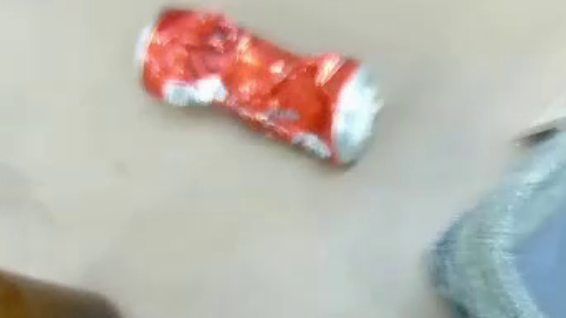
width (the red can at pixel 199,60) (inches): 1.7
